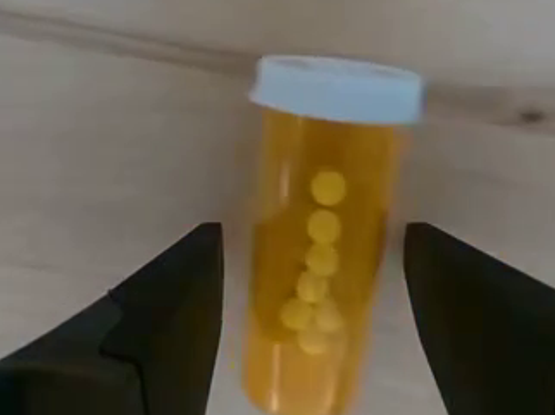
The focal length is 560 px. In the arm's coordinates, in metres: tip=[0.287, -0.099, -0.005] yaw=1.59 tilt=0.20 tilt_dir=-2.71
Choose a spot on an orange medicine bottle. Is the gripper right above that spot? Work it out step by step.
Orange medicine bottle: at (340, 104)
Where the gripper would land: (317, 250)
Offset right in the image ≈ 0.004 m
Offset up in the image ≈ 0.029 m
Image right, in the arm's axes = (cos(yaw), sin(yaw)) = (cos(1.59), sin(1.59)) = (-0.019, 1.000)
Image up, in the arm's axes = (-sin(yaw), cos(yaw)) = (-1.000, -0.019)
Move = offset right × image right + offset up × image up = 0.004 × (-0.019, 1.000) + 0.029 × (-1.000, -0.019) = (-0.029, 0.003) m
New position = tip + move = (0.287, -0.099) + (-0.029, 0.003) = (0.258, -0.096) m
Length of the move = √((-0.029)² + 0.003²) = 0.029 m
Lined up (within 0.02 m)? 0.029 ≥ 0.02, so no
